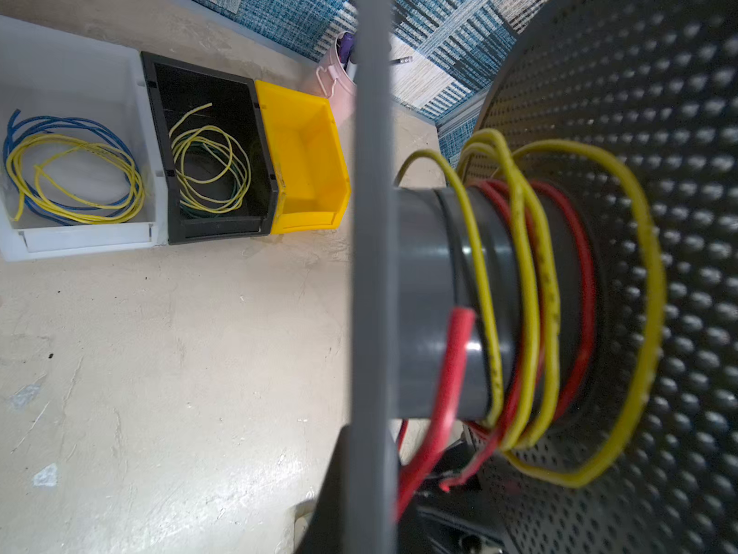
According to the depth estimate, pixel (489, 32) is 23.8 inches from the camera.
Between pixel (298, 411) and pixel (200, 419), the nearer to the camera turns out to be pixel (200, 419).
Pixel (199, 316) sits 15.0 inches from the camera.
